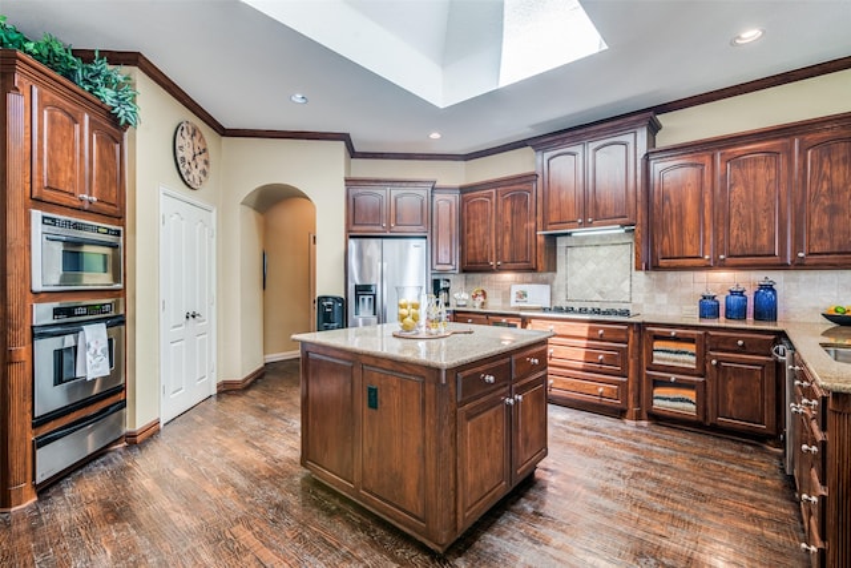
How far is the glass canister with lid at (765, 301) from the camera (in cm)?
323.2
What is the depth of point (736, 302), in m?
3.359
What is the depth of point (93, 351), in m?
2.600
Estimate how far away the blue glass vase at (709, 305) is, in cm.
349.8
